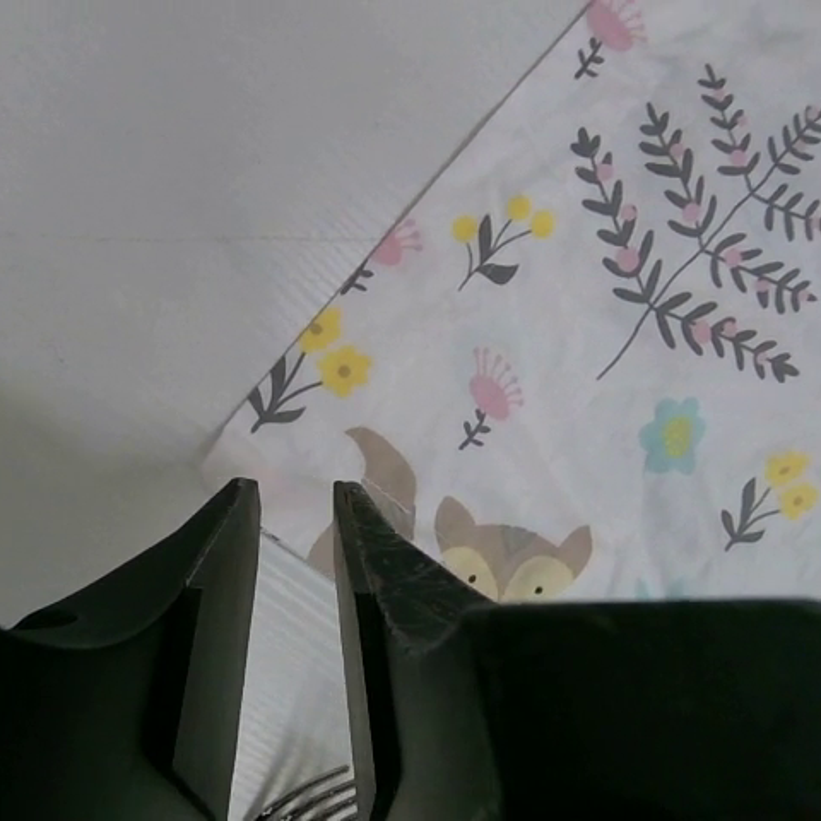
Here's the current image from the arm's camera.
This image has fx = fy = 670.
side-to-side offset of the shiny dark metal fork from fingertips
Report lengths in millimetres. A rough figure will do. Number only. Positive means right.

+11

